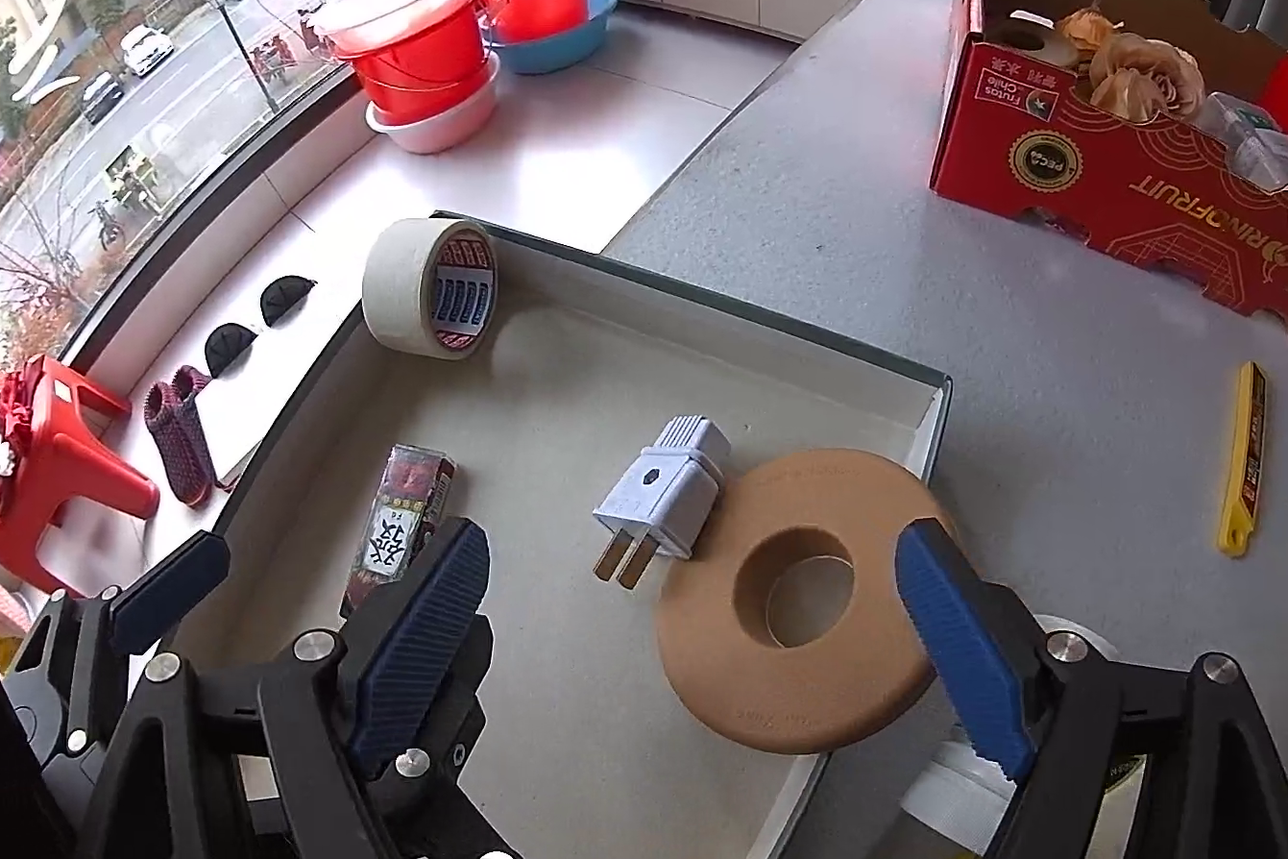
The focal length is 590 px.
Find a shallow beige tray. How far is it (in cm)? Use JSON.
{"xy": [743, 323], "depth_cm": 19.2}
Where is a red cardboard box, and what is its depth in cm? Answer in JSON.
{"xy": [1166, 169], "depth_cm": 18.3}
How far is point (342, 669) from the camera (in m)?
0.066
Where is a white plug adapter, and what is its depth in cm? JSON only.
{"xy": [662, 501], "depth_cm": 15.7}
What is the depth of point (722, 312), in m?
0.193
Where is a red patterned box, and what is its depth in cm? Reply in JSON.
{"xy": [402, 525], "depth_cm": 17.5}
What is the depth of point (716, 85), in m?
1.198
